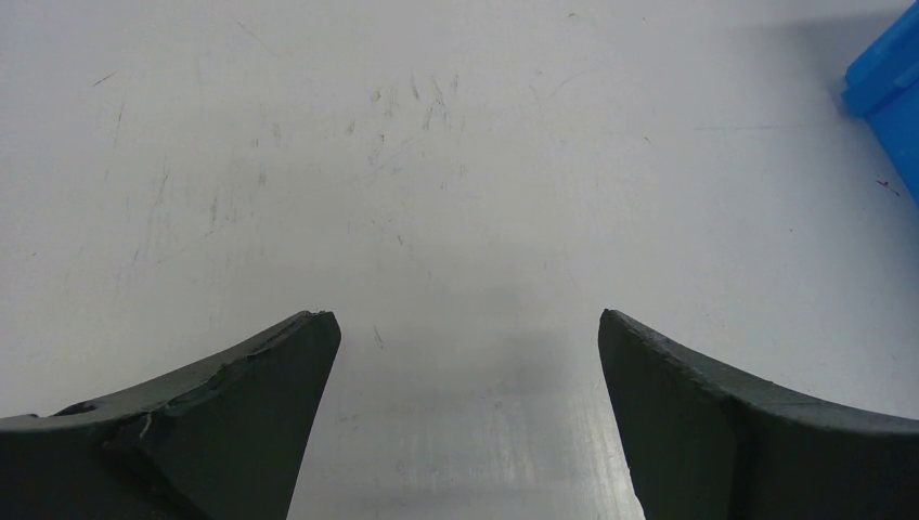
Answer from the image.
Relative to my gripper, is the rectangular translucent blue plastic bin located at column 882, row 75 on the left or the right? right
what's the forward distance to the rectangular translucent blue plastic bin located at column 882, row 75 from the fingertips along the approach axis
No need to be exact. approximately 0.14 m
